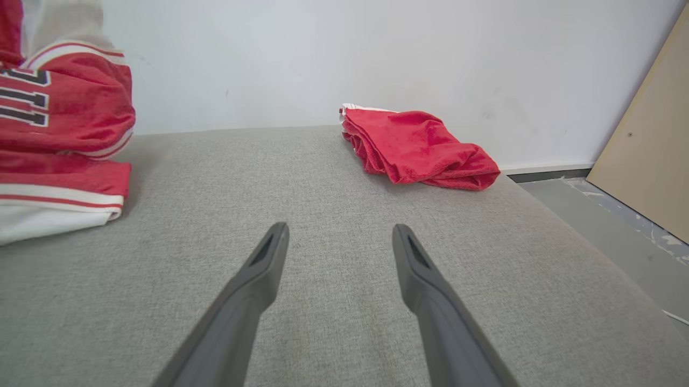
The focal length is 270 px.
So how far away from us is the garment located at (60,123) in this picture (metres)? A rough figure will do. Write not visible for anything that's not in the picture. 0.22 metres
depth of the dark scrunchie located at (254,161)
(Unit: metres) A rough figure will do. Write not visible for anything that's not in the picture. not visible
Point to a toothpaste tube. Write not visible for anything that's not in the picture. not visible
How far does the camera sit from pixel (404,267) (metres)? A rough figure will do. 0.09 metres
